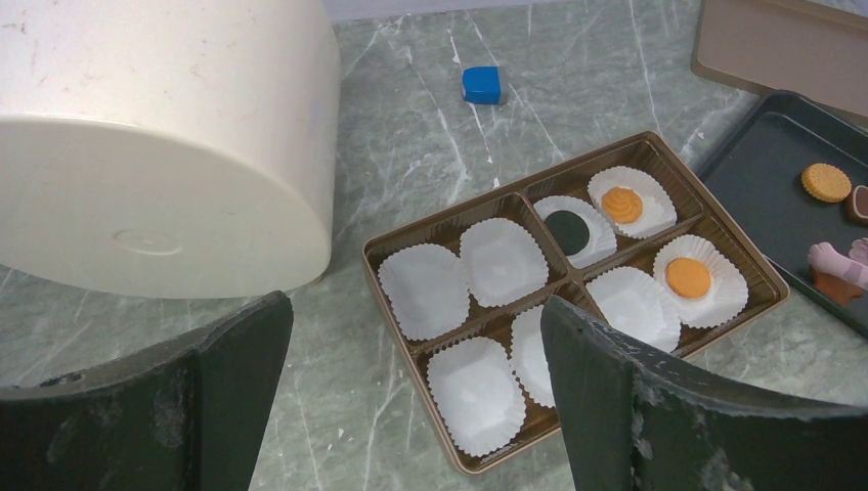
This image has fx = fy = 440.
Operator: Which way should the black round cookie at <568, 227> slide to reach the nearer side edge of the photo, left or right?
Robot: Right.
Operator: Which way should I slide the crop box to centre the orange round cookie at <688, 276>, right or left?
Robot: Right.
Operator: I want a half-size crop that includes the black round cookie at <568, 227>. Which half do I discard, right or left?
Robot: Left.
